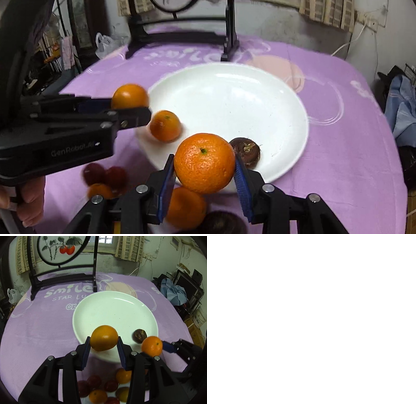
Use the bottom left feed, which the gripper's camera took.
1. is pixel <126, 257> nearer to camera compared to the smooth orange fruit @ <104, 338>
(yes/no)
No.
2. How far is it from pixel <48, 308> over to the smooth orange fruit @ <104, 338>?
Roughly 10.4 inches.
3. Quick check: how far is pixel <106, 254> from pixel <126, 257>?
Roughly 10.9 inches.
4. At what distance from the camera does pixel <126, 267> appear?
Roughly 35.0 inches.
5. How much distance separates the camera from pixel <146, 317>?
Roughly 10.0 inches.
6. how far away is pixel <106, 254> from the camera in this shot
Roughly 28.4 inches.
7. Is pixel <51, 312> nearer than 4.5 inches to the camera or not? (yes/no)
No.
